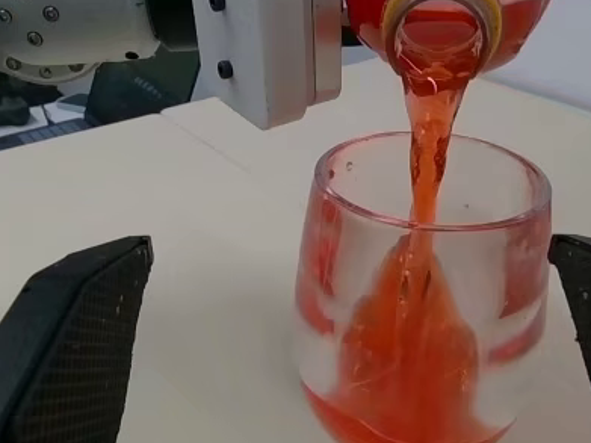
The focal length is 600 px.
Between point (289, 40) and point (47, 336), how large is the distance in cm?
11.5

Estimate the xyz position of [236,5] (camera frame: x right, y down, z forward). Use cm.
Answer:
(-1.6, -5.9, 16.1)

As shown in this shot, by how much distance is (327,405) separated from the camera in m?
0.210

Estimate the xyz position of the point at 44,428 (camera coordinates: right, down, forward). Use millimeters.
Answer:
(-26, 22, 63)

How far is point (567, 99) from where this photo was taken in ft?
2.299

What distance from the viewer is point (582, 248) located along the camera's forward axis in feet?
0.311

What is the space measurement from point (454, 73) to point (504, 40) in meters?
0.015

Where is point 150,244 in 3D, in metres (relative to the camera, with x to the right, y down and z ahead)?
(-0.024, 0.004, 0.101)

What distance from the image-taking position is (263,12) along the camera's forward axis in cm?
15.4

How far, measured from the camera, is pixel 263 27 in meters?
0.155

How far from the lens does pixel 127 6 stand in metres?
0.203

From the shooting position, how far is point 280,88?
0.541ft

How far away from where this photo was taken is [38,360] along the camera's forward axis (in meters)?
0.063

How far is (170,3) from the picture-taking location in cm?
20.6

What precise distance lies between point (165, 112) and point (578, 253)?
2.070 ft

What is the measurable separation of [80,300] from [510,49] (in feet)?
0.428
